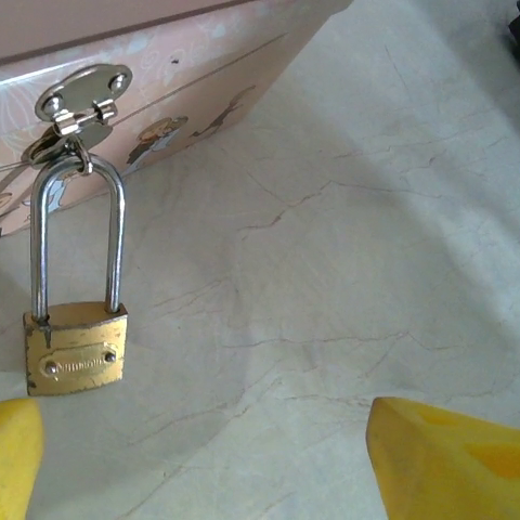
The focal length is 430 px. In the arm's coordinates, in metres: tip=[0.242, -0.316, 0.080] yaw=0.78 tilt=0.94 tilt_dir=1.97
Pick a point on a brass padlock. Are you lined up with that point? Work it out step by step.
Brass padlock: at (75, 353)
Where the gripper would land if it went straight down: (124, 429)
Error right in the picture ≈ -0.022 m
Error up in the picture ≈ 0.020 m
Picture right, in the arm's axes = (cos(yaw), sin(yaw)) = (cos(0.78), sin(0.78)) = (0.711, 0.703)
Picture up, in the arm's axes = (-sin(yaw), cos(yaw)) = (-0.703, 0.711)
Move = error right × picture right + error up × picture up = -0.022 × (0.711, 0.703) + 0.020 × (-0.703, 0.711) = (-0.030, -0.001) m
Goal = tip + move = (0.242, -0.316) + (-0.030, -0.001) = (0.212, -0.317) m
Distance to move = √((-0.030)² + (-0.001)²) = 0.030 m
Lined up (within 0.02 m)? 0.030 ≥ 0.02, so no
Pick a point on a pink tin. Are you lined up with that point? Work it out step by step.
Pink tin: at (185, 65)
Where the gripper would land if it went straight down: (124, 429)
Error right in the picture ≈ -0.011 m (as if seen from straight overhead; perspective puts the point's pixel right of the landing spot)
Error up in the picture ≈ 0.087 m
Picture right, in the arm's axes = (cos(yaw), sin(yaw)) = (cos(0.78), sin(0.78)) = (0.711, 0.703)
Picture up, in the arm's axes = (-sin(yaw), cos(yaw)) = (-0.703, 0.711)
Move = error right × picture right + error up × picture up = -0.011 × (0.711, 0.703) + 0.087 × (-0.703, 0.711) = (-0.069, 0.054) m
Goal = tip + move = (0.242, -0.316) + (-0.069, 0.054) = (0.173, -0.262) m
Distance to move = √((-0.069)² + 0.054²) = 0.088 m
Lined up (within 0.02 m)? 0.088 ≥ 0.02, so no
